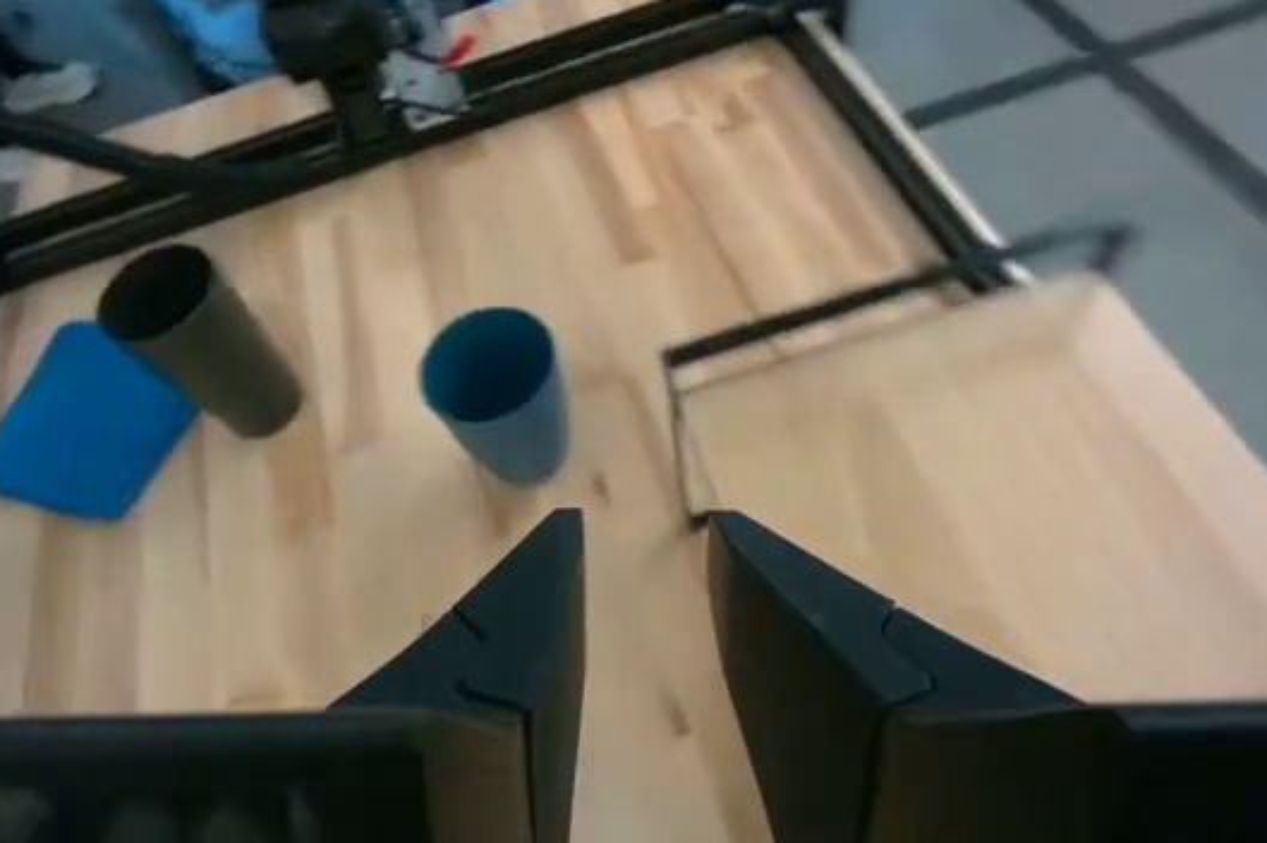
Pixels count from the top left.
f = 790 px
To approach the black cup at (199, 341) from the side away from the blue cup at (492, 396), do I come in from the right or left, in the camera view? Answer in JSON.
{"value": "left"}
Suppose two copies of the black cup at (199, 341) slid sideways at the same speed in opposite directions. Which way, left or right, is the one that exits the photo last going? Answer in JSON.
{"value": "right"}
